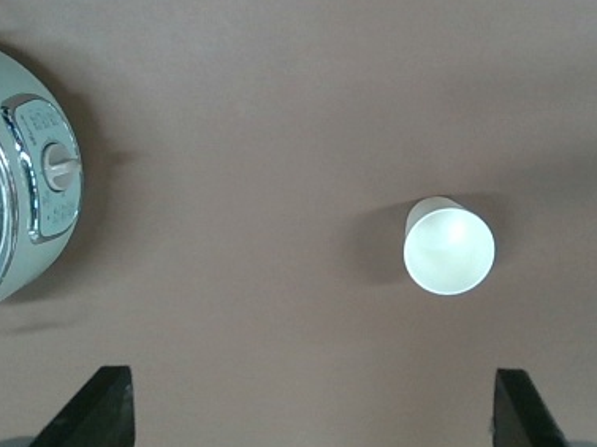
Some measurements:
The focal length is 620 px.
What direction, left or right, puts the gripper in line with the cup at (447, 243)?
Right.
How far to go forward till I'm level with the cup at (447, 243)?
35.3 centimetres.
